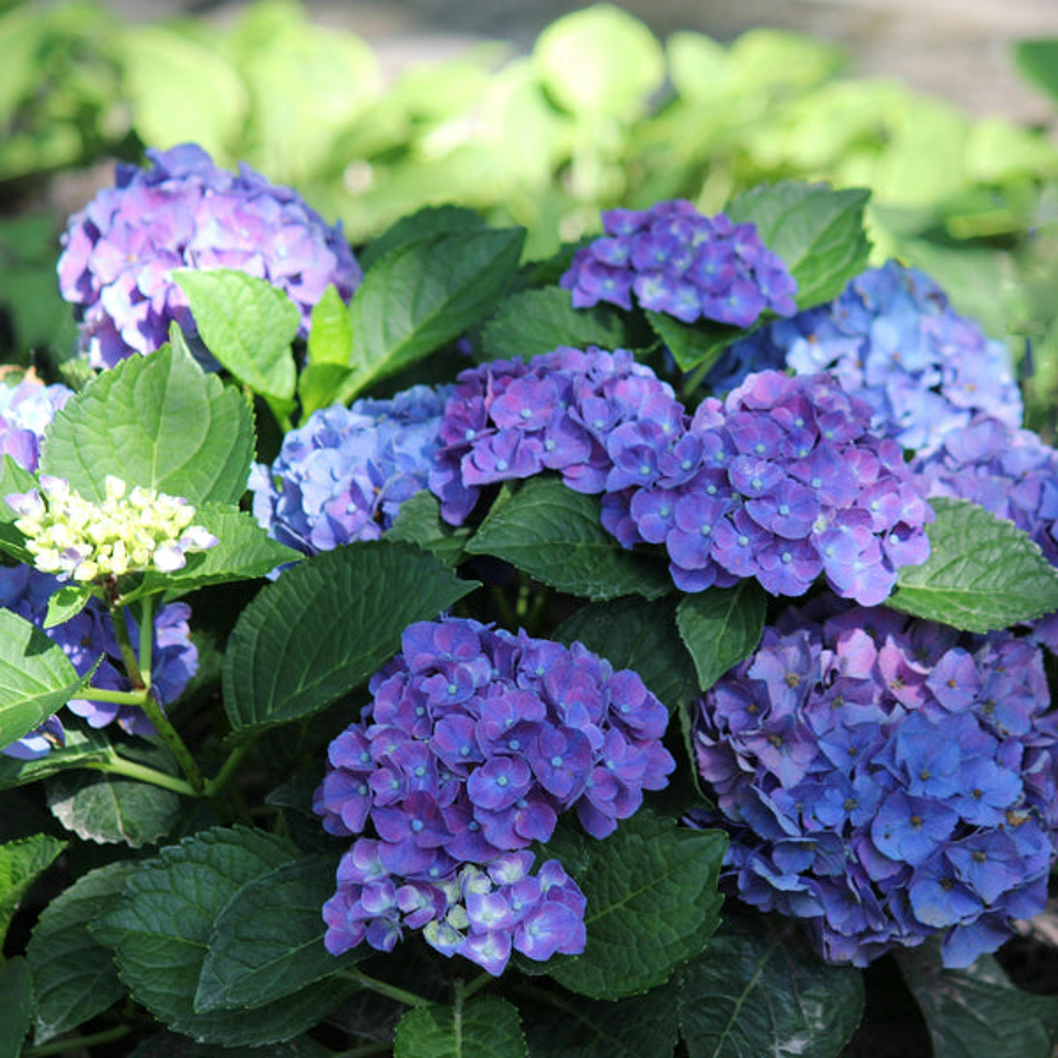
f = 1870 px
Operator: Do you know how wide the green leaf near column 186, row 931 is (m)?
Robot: Just about 0.085 m.
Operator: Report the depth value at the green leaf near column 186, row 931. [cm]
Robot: Its depth is about 75.0 cm.
